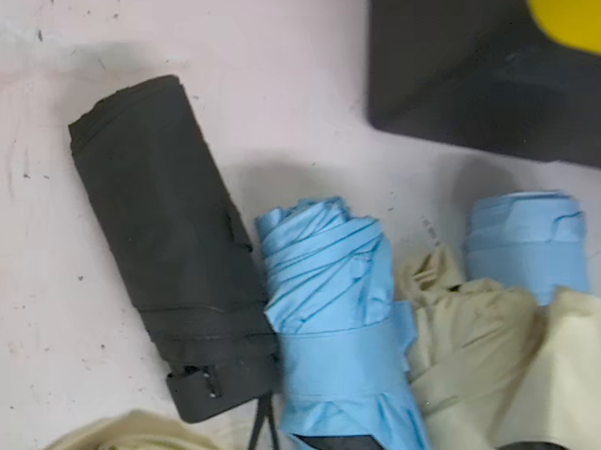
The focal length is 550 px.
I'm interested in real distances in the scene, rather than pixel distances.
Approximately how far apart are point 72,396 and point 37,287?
0.182ft

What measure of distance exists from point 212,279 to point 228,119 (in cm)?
10.9

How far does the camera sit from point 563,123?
1.150ft

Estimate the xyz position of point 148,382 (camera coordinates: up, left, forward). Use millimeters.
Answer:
(-77, 80, 274)

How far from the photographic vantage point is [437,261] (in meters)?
0.347

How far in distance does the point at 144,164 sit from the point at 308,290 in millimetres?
97

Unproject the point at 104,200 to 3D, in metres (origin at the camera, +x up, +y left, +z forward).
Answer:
(0.012, 0.096, 0.255)

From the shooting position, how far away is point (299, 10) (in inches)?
14.36

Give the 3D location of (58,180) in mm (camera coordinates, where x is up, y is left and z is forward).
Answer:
(23, 129, 273)

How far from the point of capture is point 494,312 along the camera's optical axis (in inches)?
11.62

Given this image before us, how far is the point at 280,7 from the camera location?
359 mm

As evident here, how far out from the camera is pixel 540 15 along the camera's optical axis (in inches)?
9.55

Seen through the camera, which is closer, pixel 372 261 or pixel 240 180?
pixel 372 261

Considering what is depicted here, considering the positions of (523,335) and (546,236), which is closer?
(523,335)

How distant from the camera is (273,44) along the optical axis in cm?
35.1

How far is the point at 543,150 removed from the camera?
1.313ft

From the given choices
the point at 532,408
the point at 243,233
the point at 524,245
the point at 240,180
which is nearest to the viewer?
the point at 532,408

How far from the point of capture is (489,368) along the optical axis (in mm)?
293

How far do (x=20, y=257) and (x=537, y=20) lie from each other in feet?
0.792

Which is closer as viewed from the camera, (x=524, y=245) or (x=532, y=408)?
(x=532, y=408)

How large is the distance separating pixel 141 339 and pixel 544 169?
29.1 cm

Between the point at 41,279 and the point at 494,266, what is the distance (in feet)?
0.832

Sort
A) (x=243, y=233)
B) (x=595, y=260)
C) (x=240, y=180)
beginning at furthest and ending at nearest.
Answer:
(x=595, y=260), (x=240, y=180), (x=243, y=233)
